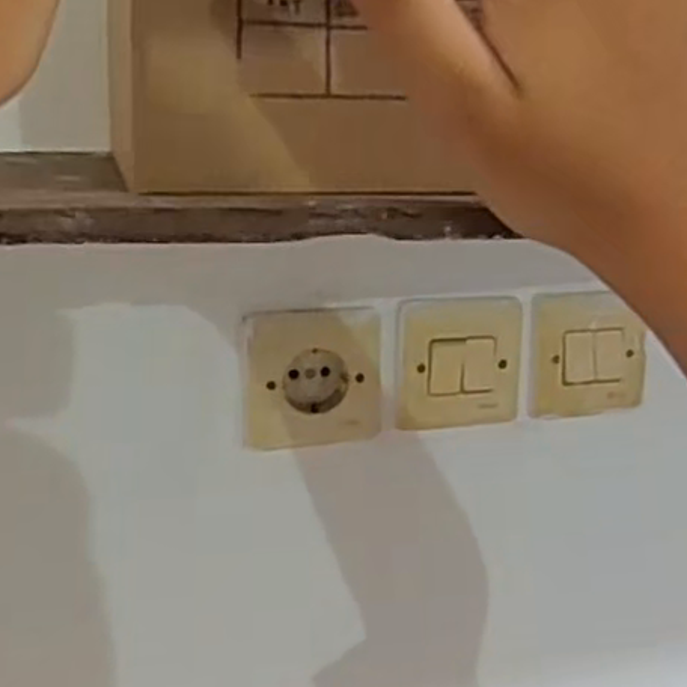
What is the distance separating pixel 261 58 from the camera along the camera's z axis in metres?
0.285

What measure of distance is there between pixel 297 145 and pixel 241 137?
17 mm

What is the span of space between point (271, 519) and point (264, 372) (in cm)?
10.2

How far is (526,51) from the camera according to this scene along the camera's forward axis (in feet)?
0.685

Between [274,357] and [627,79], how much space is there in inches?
15.70

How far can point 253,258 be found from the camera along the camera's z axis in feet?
1.961

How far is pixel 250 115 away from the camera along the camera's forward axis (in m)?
0.286

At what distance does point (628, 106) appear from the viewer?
0.212 metres

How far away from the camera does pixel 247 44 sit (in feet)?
0.929

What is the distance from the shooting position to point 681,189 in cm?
21.6

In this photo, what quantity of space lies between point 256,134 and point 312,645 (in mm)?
452

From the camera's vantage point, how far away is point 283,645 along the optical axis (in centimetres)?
66.7

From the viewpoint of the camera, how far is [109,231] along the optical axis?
0.235 metres

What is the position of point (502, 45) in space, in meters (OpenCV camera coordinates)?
(0.034, -0.064, 0.210)

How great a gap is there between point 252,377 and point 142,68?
1.075 feet

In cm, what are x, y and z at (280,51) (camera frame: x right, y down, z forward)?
(-1.8, -8.4, 28.6)

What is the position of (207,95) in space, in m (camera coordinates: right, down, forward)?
(-0.038, -0.070, 0.281)
